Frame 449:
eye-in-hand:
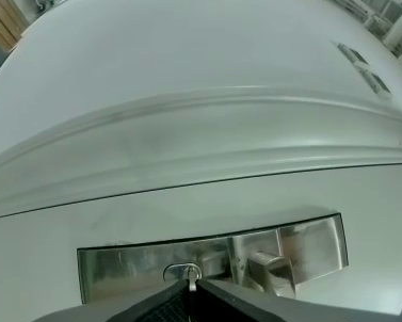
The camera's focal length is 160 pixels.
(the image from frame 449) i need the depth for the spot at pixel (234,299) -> approx. 0.063 m
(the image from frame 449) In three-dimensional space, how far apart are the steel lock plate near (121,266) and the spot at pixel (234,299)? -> approx. 0.125 m
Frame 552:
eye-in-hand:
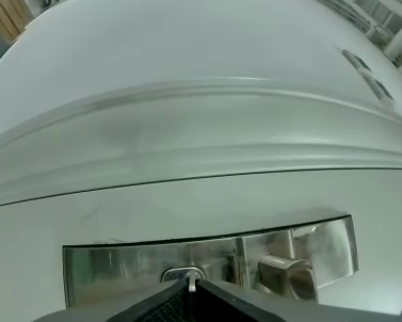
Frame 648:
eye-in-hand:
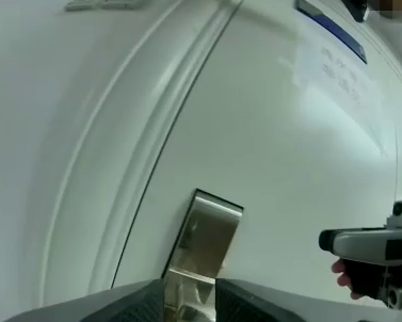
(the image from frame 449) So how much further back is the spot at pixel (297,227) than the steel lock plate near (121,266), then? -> approx. 0.020 m
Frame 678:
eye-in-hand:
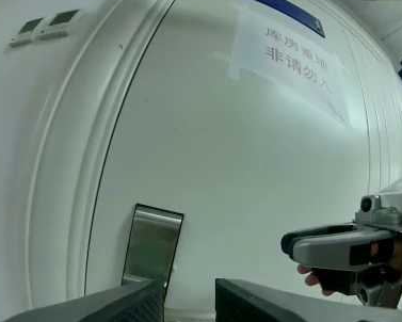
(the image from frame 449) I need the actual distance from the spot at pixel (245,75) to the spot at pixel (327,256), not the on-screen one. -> approx. 0.252 m
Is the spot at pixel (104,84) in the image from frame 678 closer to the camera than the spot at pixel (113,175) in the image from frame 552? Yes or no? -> no
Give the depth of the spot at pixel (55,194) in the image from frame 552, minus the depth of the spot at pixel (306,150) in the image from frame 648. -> -0.108 m
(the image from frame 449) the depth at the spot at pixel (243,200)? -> approx. 0.165 m
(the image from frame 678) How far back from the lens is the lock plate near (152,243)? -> approx. 0.190 m
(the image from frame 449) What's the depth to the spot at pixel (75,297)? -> approx. 0.111 m
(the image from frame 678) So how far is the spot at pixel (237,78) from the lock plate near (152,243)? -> approx. 0.302 m
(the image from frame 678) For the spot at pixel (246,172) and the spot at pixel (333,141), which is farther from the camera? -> the spot at pixel (333,141)
